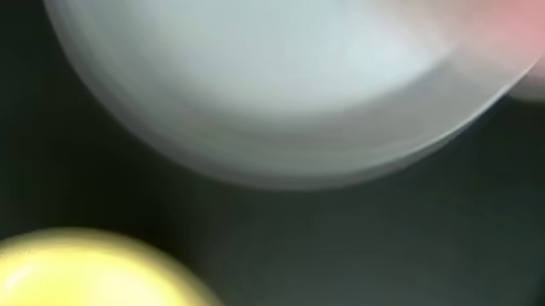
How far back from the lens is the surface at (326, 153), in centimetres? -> 24.7 centimetres
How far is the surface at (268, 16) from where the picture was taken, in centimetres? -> 23.8 centimetres
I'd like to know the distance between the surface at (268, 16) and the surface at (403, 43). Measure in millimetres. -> 51 millimetres
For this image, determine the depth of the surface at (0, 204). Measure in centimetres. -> 23.1 centimetres
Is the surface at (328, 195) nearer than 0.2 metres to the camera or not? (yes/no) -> no
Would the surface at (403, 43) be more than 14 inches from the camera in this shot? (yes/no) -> no
